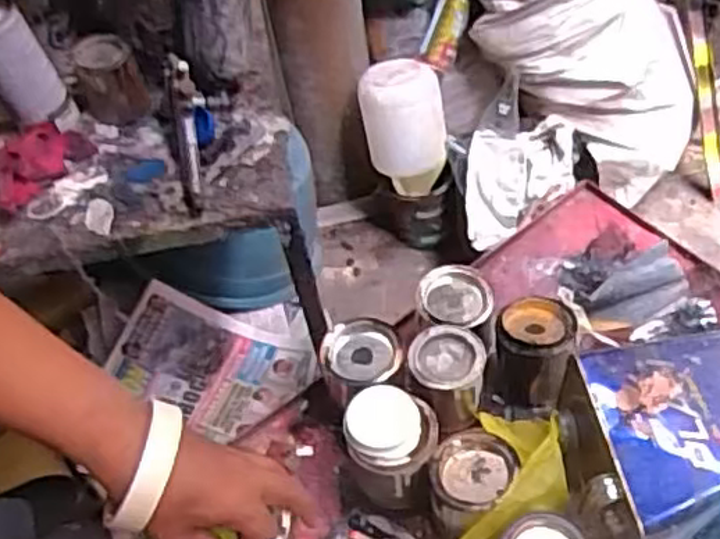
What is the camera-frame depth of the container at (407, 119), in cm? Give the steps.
Opposite edges: (391, 59), (417, 199)
Real size across the view ≈ 27.4 cm
Apparent size = √((417 − 391)² + (199 − 59)²) = 142 px
Focal length ≈ 830 px
Distance from the camera = focal length × real size / apparent size = 830 × 27.4 / 142 = 160.2 cm
